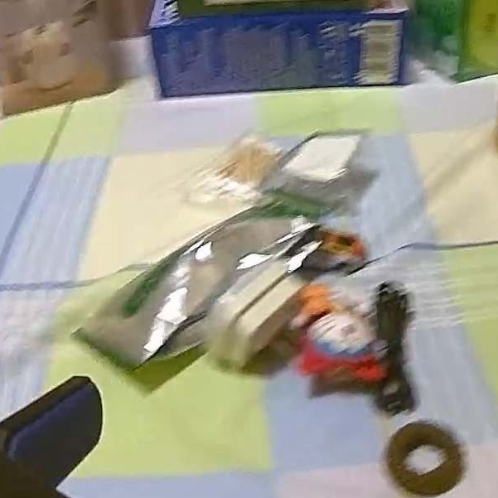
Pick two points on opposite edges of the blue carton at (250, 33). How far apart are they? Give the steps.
True size ≈ 27.6 cm
Edges: (150, 35), (406, 31)
Apparent size = sqrt((406 - 150)^2 + (35 - 31)^2) = 256 px
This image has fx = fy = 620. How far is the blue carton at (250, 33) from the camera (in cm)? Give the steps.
Depth = focal length * true size / apparent size = 620 * 27.6 / 256 = 66.8 cm
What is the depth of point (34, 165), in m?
0.576
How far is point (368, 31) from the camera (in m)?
0.642
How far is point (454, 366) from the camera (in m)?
0.401
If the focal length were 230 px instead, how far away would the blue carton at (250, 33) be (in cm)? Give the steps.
Depth = focal length * true size / apparent size = 230 * 27.6 / 256 = 24.8 cm
